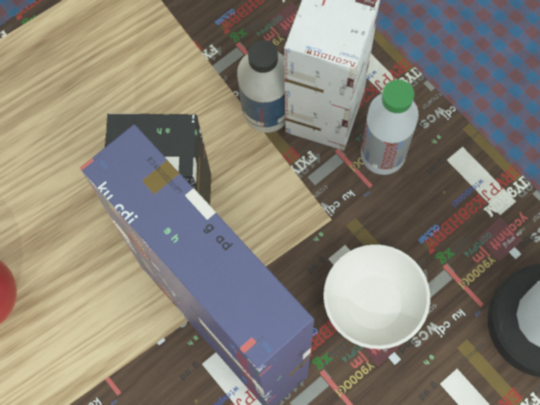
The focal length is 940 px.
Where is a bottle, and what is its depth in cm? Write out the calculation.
Location: (262, 87)
Opposite edges: (238, 87), (285, 85)
Apparent size = sqrt((285 - 238)**2 + (87 - 85)**2) = 47 px
True size ~ 4.8 cm
Depth = focal length * true size / apparent size = 940 * 4.8 / 47 = 96.0 cm
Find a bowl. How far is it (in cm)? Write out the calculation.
Location: (376, 296)
Opposite edges: (324, 296), (429, 296)
Apparent size = 429 - 324 = 105 px
True size ~ 10.8 cm
Depth = focal length * true size / apparent size = 940 * 10.8 / 105 = 96.7 cm
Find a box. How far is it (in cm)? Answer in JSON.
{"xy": [327, 67], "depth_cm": 87.7}
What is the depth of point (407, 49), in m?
1.771
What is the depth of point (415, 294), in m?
0.984
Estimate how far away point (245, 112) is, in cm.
103.9
